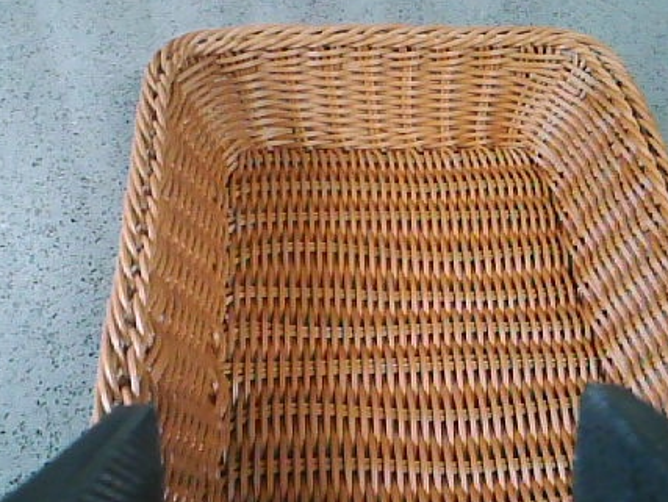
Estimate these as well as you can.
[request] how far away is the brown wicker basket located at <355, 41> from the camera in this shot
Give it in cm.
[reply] 39.7 centimeters
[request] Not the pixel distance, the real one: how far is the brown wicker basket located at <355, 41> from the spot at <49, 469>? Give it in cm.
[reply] 33.7 centimeters
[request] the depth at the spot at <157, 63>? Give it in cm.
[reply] 38.2 centimeters
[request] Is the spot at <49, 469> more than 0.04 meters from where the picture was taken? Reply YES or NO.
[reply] YES
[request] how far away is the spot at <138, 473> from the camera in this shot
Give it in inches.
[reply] 4.0 inches
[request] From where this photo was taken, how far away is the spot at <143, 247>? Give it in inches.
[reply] 12.3 inches
